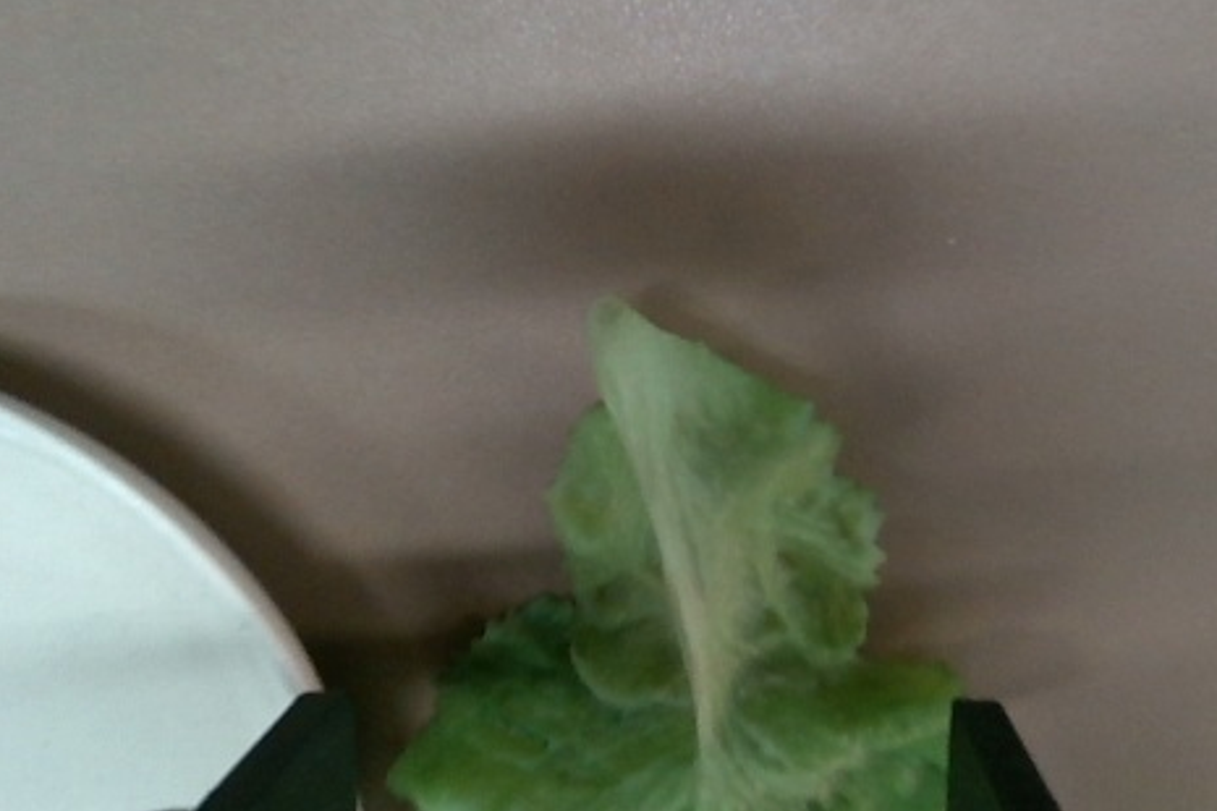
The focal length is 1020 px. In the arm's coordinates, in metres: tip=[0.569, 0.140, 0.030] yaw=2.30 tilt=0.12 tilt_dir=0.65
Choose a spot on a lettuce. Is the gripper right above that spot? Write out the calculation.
Lettuce: at (666, 780)
Where the gripper would land: (670, 645)
Error right in the image ~ -0.001 m
Error up in the image ~ -0.028 m
Image right, in the arm's axes = (cos(yaw), sin(yaw)) = (cos(2.30), sin(2.30)) = (-0.666, 0.746)
Image up, in the arm's axes = (-sin(yaw), cos(yaw)) = (-0.746, -0.666)
Move = error right * image right + error up * image up = -0.001 * (-0.666, 0.746) + (-0.028) * (-0.746, -0.666) = (0.022, 0.018) m
Goal = tip + move = (0.569, 0.140) + (0.022, 0.018) = (0.591, 0.158) m
Length of the move = sqrt(0.022**2 + 0.018**2) = 0.028 m
Lined up (within 0.02 m)? 0.028 >= 0.02, so no
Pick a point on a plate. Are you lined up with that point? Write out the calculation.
Plate: at (85, 657)
Where the gripper would land: (670, 645)
Error right in the image ~ -0.118 m
Error up in the image ~ -0.007 m
Image right, in the arm's axes = (cos(yaw), sin(yaw)) = (cos(2.30), sin(2.30)) = (-0.666, 0.746)
Image up, in the arm's axes = (-sin(yaw), cos(yaw)) = (-0.746, -0.666)
Move = error right * image right + error up * image up = -0.118 * (-0.666, 0.746) + (-0.007) * (-0.746, -0.666) = (0.084, -0.083) m
Goal = tip + move = (0.569, 0.140) + (0.084, -0.083) = (0.653, 0.057) m
Length of the move = sqrt(0.084**2 + (-0.083)**2) = 0.118 m
Lined up (within 0.02 m)? 0.118 >= 0.02, so no
